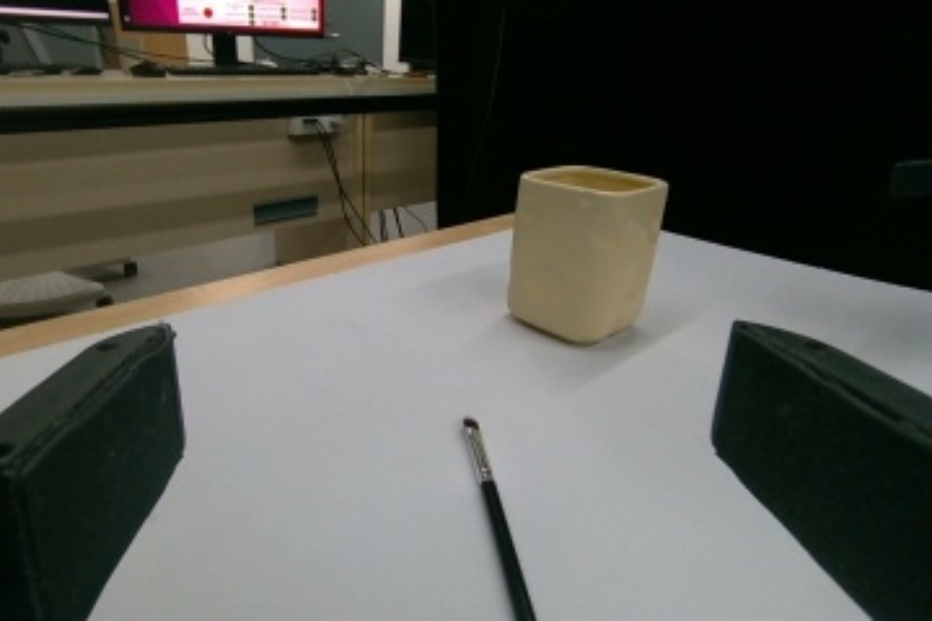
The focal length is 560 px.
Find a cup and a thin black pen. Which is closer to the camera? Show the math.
Cup: pixel (588, 210), depth ≈ 35.5 cm
Thin black pen: pixel (498, 518), depth ≈ 24.1 cm
Depths: 24.1 < 35.5
Answer: thin black pen
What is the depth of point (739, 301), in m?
0.48
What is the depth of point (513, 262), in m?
0.41
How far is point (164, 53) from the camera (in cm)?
177.5
